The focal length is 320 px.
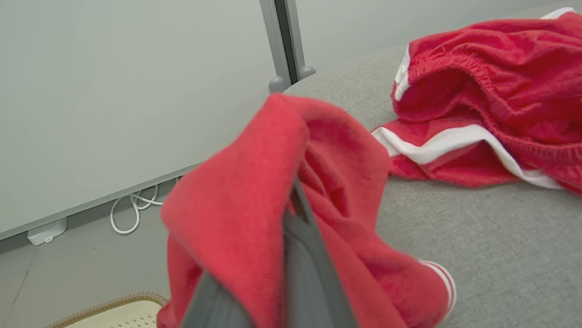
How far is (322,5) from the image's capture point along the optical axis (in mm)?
700

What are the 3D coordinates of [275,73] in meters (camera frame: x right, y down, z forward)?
(-0.037, -0.216, 0.761)

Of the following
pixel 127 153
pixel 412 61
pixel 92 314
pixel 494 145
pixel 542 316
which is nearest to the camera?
pixel 542 316

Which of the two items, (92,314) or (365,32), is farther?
(365,32)

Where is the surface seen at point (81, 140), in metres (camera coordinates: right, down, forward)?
(-0.479, -0.053, 0.702)

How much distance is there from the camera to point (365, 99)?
39.1 centimetres

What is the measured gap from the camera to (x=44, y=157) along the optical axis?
69.5 cm

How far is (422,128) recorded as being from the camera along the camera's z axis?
29.9 cm

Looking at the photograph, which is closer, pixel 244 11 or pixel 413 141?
pixel 413 141

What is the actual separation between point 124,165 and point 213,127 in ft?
0.783

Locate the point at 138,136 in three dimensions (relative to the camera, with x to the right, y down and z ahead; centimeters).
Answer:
(-36.2, -6.6, 74.1)

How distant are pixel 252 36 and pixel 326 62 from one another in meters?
0.197

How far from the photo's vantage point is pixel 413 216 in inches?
10.11

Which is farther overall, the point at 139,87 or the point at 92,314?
the point at 139,87

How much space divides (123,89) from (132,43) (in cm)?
10.3

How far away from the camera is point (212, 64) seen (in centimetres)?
70.1

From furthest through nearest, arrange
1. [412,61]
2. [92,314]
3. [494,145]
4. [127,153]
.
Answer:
[127,153]
[92,314]
[412,61]
[494,145]

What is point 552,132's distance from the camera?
23.6 cm

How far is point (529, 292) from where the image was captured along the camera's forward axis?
0.199m

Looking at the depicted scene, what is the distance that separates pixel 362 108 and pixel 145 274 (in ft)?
1.977

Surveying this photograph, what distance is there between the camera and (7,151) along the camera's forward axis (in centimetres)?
66.1

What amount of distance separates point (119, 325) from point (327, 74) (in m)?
0.513

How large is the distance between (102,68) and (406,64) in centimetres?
60.7
